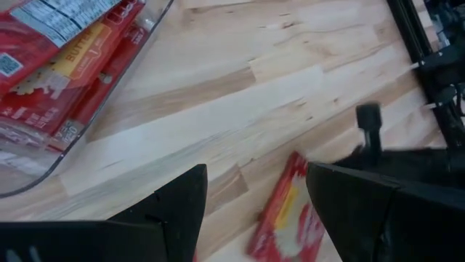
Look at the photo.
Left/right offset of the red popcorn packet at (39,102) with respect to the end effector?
157 millimetres to the left.
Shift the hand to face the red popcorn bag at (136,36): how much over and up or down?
122 millimetres to the left and 69 millimetres up.
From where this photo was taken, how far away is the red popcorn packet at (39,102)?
175 millimetres.
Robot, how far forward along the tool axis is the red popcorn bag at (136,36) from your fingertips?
189 millimetres.
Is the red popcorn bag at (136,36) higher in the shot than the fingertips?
Yes.
